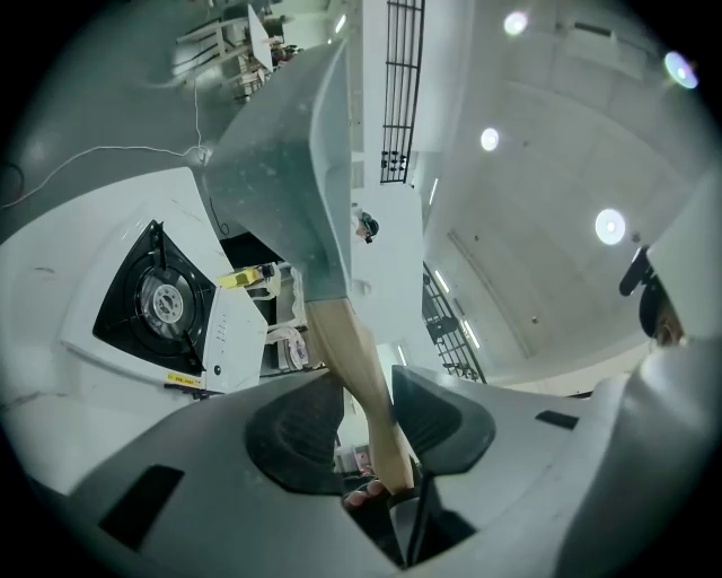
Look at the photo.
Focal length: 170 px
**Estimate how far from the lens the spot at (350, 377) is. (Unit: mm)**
103 mm

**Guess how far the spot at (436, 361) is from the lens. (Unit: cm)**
345.0 cm

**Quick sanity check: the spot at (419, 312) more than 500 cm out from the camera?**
no

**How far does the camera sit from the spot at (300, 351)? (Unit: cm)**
177.4 cm

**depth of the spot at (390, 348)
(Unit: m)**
4.612 m

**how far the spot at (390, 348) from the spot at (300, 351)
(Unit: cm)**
334.8 cm

